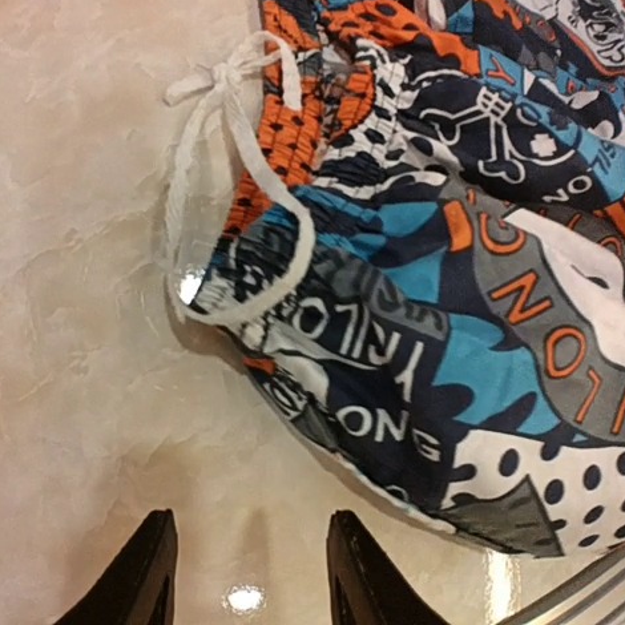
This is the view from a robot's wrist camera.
Prompt: Direction check: does moving the cloth at 474,339 to the white drawstring mean going left or right in the image?
Response: left

Prompt: Would carrying the white drawstring to the cloth at 474,339 move it farther from the camera or closer to the camera?
Response: closer

Prompt: To head to the white drawstring, should the cloth at 474,339 move down or up in the image?
Response: up

